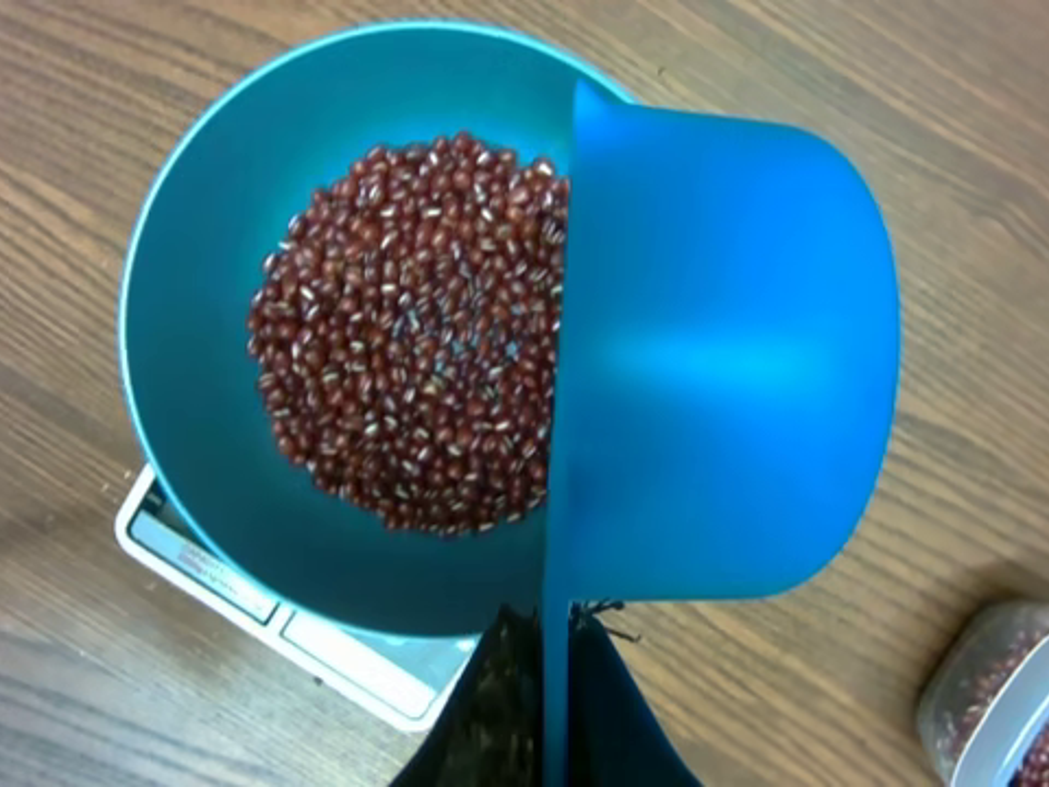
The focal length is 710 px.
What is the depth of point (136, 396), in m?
0.19
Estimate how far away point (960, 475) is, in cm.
30.1
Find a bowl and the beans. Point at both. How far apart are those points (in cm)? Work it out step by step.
Bowl: pixel (186, 241), depth ≈ 20.2 cm
Beans: pixel (405, 329), depth ≈ 23.9 cm
Difference across the image ≈ 5.9 cm
Depth difference = 23.9 - 20.2 = 3.7 cm
Total distance = sqrt(difference across the image^2 + depth difference^2) = sqrt(5.9^2 + 3.7^2) = 7.0 cm
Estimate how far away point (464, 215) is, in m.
0.24
